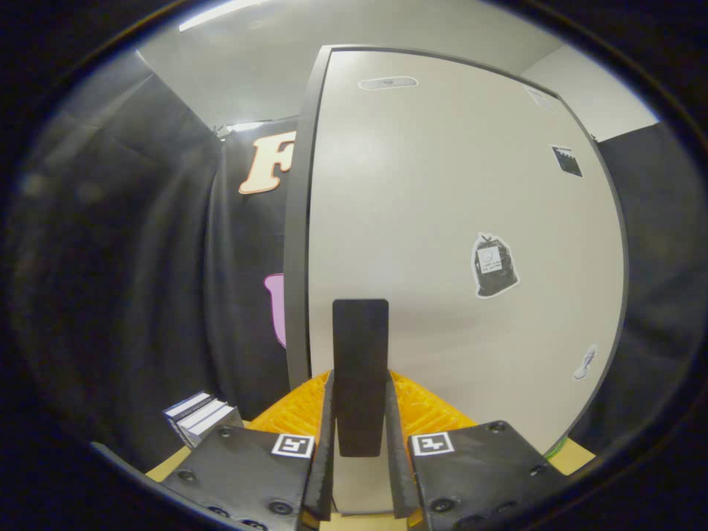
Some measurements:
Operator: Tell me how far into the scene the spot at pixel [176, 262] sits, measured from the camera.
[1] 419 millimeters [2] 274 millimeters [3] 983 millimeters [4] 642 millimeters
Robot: [4]
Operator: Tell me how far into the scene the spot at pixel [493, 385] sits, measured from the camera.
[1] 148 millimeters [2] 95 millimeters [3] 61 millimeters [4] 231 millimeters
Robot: [1]
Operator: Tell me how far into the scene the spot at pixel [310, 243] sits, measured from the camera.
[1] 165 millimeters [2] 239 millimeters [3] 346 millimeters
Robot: [1]
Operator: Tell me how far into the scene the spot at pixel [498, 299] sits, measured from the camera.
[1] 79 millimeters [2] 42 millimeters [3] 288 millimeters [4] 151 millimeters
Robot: [4]
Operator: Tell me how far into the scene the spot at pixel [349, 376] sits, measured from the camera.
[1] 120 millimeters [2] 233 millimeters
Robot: [1]
